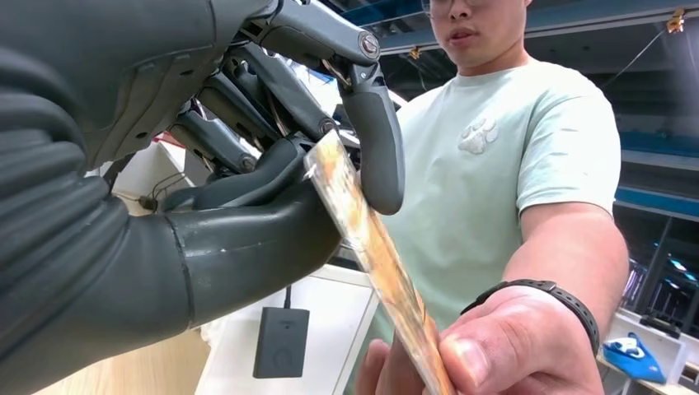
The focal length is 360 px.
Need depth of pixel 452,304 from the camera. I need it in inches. 22.7 in
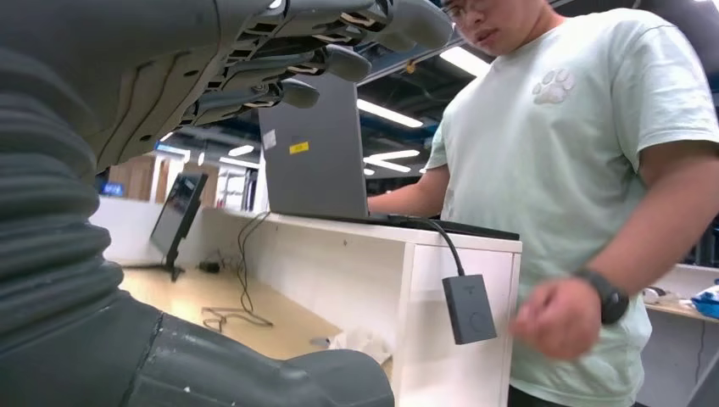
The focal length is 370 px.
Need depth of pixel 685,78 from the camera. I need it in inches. 19.4 in
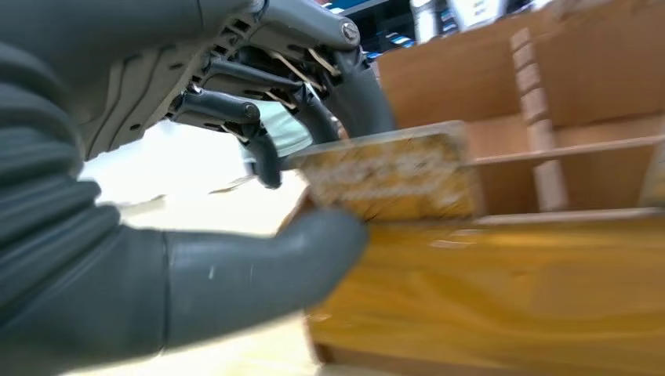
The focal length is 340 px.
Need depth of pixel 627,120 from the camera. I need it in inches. 8.1 in
